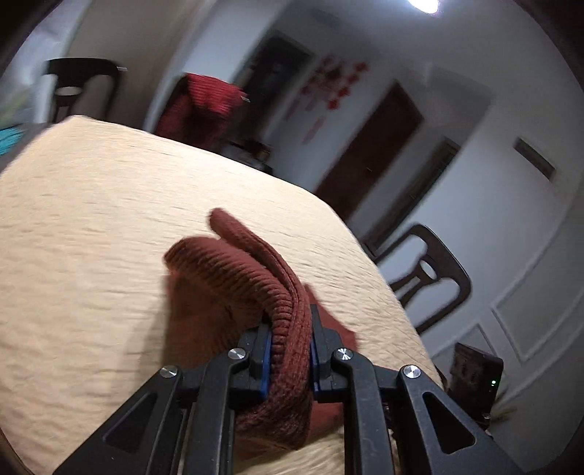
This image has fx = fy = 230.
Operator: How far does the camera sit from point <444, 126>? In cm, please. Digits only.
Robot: 197.8
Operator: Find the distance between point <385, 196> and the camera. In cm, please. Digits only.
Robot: 278.7
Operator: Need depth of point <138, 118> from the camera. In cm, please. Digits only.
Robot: 71.2
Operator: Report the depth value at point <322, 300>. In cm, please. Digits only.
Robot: 36.4
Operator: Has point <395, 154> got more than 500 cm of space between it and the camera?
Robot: No.
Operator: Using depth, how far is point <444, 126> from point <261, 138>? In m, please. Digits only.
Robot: 2.725
